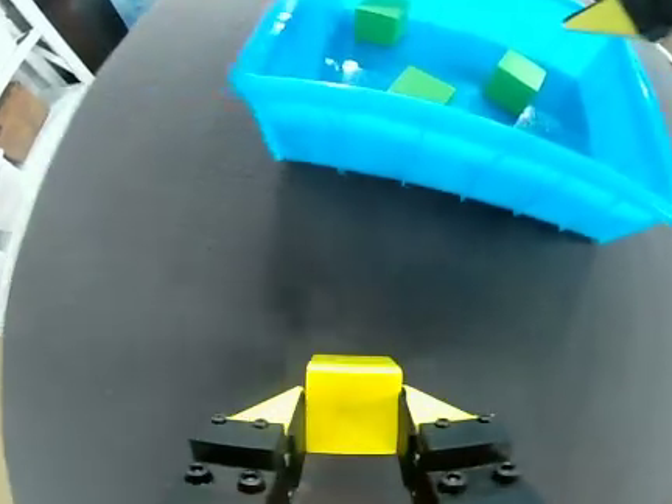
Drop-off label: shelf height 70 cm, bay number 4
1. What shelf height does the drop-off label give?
70 cm
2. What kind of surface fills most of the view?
A dark, flat tabletop
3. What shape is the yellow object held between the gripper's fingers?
It is shaped like a cube.
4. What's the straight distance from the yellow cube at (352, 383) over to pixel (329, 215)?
9.8 cm
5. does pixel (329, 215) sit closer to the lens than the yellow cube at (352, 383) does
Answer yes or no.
No
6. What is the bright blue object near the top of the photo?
A plastic bin
